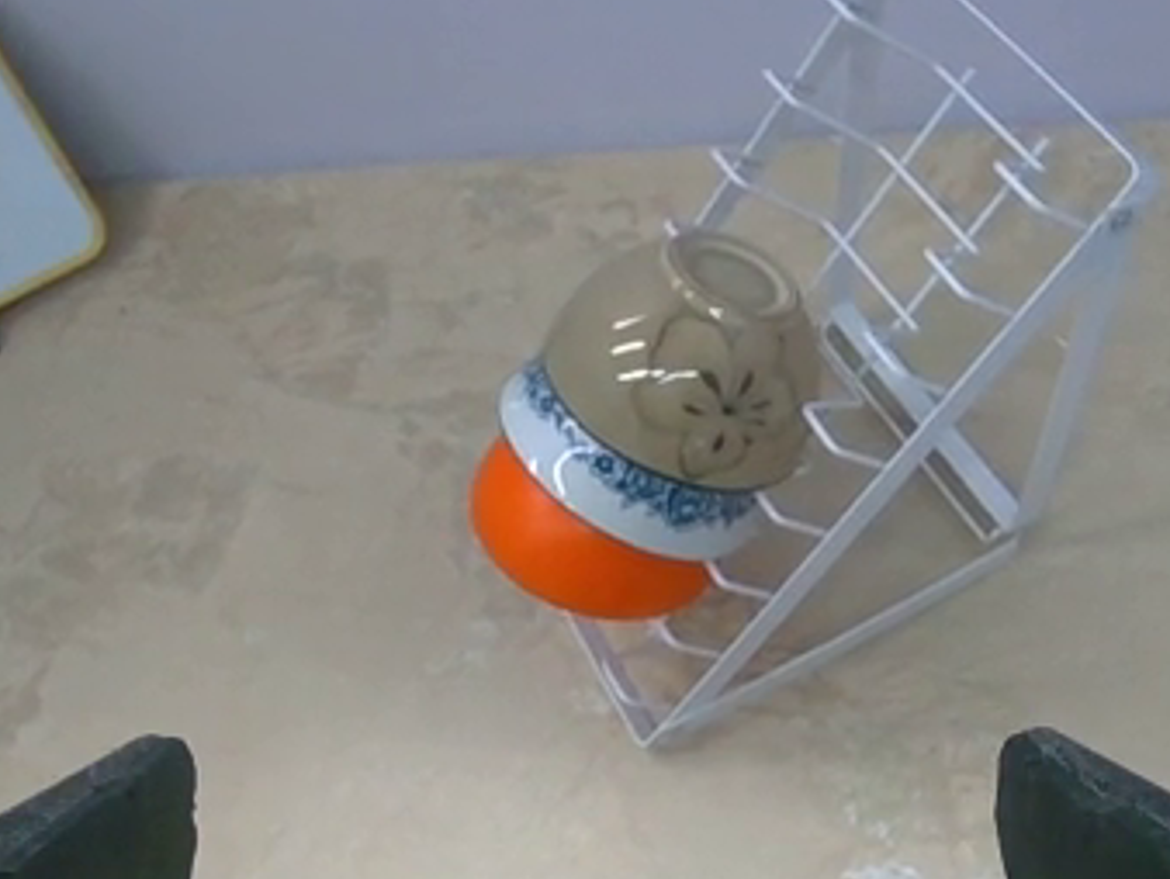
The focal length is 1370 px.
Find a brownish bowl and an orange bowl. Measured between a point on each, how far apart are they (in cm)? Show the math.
Brownish bowl: at (683, 354), depth: about 48.7 cm
Orange bowl: at (586, 555), depth: about 53.0 cm
Gap in the image plane: about 7.8 cm
Depth gap = 53.0 - 48.7 = 4.3 cm
Straight-line distance = sqrt(gap in the image plane^2 + depth gap^2) = sqrt(7.8^2 + 4.3^2) = 8.9 cm
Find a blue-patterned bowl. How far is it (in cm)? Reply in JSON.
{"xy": [631, 493], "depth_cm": 51.1}
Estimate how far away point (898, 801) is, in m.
0.58
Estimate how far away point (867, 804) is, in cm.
57.9
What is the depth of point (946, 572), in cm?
61.5
